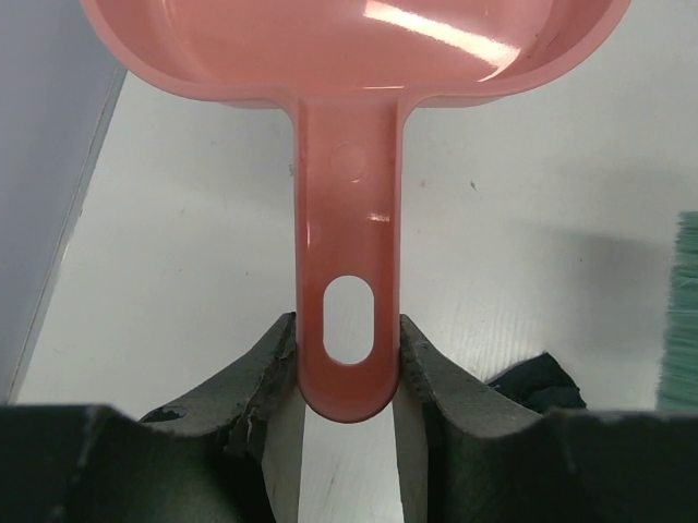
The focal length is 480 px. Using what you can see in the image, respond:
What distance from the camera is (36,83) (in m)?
0.353

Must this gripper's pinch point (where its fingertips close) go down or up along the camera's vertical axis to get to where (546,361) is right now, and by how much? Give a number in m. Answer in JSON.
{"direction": "down", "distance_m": 0.047}

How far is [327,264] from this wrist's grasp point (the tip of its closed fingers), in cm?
4.0

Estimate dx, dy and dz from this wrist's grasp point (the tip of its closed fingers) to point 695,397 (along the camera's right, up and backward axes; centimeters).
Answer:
(15.4, -4.0, -5.7)

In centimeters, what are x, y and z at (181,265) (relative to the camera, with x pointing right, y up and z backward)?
(-12.9, -0.3, -36.6)

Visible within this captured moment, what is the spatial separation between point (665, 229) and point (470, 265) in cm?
13.5

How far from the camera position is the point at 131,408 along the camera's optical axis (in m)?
0.351

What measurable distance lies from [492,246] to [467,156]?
0.229 feet

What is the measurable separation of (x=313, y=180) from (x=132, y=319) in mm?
303

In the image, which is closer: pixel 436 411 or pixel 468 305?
pixel 436 411

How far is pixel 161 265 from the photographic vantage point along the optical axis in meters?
0.368

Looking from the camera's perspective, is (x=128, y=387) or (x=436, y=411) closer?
(x=436, y=411)

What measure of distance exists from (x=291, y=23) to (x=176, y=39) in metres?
0.033

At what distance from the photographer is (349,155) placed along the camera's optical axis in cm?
11.1

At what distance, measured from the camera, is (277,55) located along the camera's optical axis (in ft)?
0.441

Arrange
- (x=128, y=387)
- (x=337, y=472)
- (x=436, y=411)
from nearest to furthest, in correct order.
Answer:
(x=436, y=411) < (x=337, y=472) < (x=128, y=387)

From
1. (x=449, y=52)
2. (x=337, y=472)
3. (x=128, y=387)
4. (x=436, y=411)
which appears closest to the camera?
(x=436, y=411)

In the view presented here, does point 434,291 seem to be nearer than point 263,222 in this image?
Yes

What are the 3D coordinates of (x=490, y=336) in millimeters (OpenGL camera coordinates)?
(98, -52, -325)

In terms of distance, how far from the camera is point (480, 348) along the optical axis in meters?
0.324

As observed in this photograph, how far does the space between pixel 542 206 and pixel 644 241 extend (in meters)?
0.071

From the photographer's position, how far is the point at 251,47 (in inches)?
5.30

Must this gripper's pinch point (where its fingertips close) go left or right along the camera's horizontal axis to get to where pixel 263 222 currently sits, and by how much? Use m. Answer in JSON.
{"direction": "left", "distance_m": 0.066}

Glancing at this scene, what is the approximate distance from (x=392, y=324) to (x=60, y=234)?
37.0 centimetres

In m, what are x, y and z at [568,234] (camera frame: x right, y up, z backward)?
(0.154, 0.019, -0.329)

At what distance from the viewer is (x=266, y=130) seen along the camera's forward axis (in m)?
0.375

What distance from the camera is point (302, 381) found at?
0.118 m
